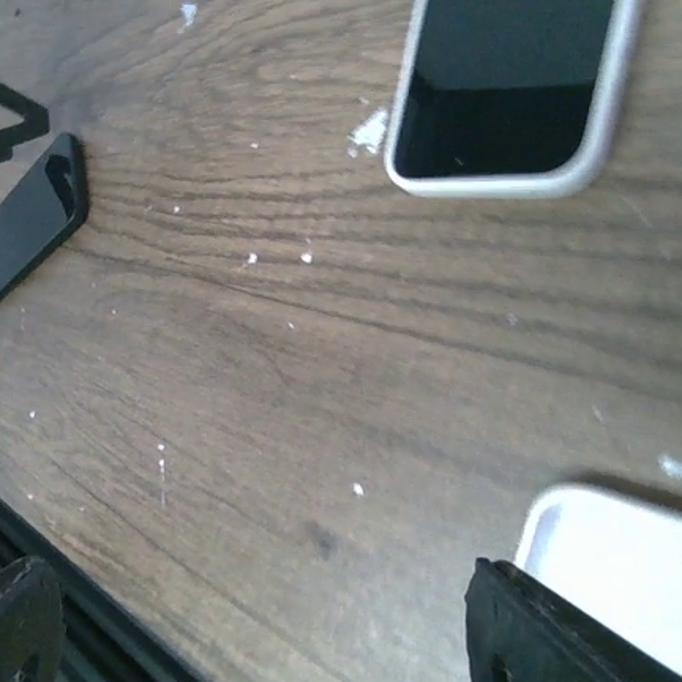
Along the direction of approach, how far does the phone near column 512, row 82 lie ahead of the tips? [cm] 15.6
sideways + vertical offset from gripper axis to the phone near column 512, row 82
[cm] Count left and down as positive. (-8.3, -7.3)
